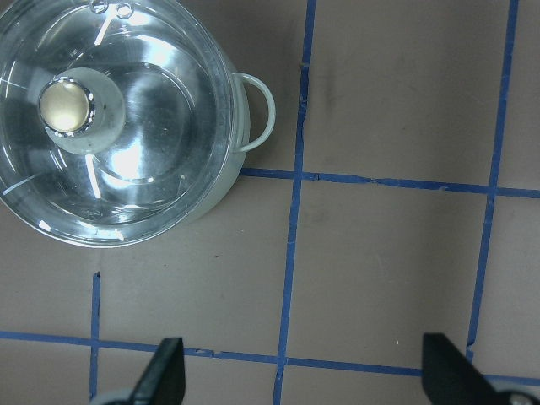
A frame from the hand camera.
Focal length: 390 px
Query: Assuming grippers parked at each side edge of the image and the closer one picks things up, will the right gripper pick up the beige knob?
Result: no
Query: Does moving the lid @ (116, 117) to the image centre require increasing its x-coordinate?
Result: yes
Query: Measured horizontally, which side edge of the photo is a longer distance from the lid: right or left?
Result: right
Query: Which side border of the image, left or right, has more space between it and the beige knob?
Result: right
